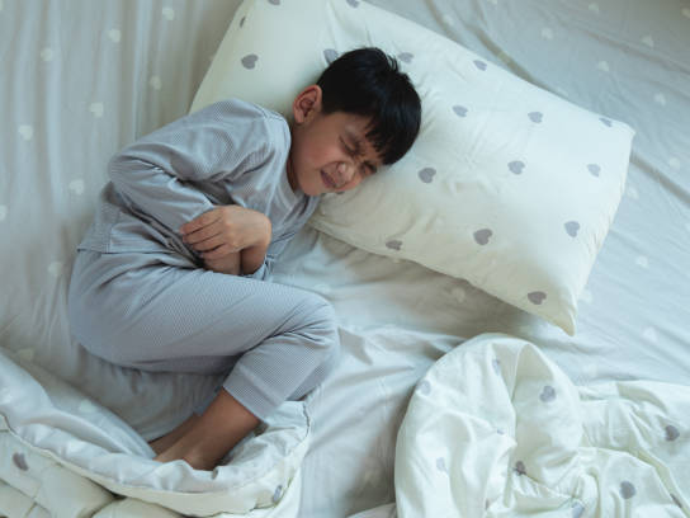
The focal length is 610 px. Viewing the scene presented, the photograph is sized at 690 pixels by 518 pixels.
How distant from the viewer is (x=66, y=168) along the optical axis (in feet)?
3.39

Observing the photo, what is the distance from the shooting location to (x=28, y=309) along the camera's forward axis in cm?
93

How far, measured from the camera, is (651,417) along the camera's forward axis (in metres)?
1.00

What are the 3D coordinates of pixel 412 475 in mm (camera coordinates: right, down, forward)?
(93, 296, 836)

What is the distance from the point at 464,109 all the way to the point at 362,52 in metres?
0.21

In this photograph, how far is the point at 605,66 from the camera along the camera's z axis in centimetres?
136

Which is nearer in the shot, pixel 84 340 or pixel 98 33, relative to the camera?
pixel 84 340

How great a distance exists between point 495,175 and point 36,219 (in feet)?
2.49

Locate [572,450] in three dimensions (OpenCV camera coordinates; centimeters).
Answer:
(34, 29, 93)

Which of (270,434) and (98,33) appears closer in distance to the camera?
(270,434)

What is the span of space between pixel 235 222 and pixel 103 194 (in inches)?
8.6

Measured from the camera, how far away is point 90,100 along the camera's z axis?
1083 mm

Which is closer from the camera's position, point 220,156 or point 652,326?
point 220,156

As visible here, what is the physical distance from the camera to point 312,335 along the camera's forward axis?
0.90m

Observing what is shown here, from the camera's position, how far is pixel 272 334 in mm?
903

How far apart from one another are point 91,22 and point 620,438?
3.86 ft

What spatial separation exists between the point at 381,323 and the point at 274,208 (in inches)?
10.5

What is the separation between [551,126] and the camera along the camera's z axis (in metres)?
1.09

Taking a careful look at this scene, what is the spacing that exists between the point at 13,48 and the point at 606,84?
120cm

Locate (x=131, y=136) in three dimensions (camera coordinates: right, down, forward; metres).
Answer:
(-0.38, -0.22, 1.08)

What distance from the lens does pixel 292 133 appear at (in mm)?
1043
